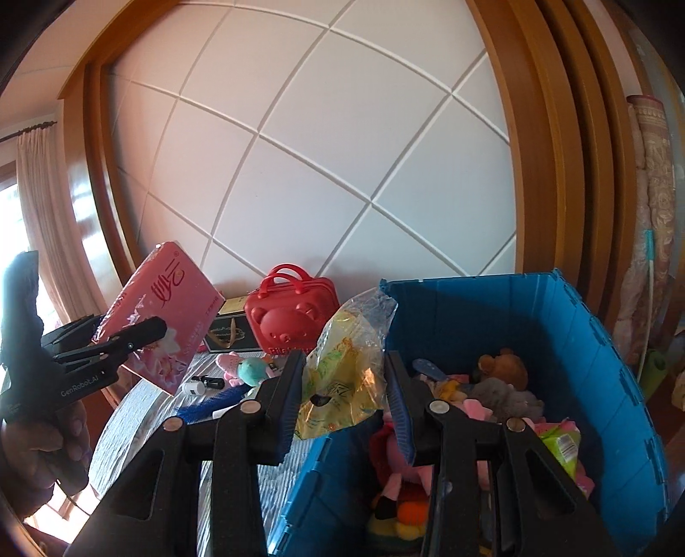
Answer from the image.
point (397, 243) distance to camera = 79.6 cm
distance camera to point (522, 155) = 49.4 cm
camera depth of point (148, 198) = 87.0 cm
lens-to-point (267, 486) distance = 45.7 cm
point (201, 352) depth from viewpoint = 101.7 cm
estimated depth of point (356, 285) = 88.8 cm
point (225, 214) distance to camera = 85.2 cm
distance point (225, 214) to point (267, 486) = 85.3 cm
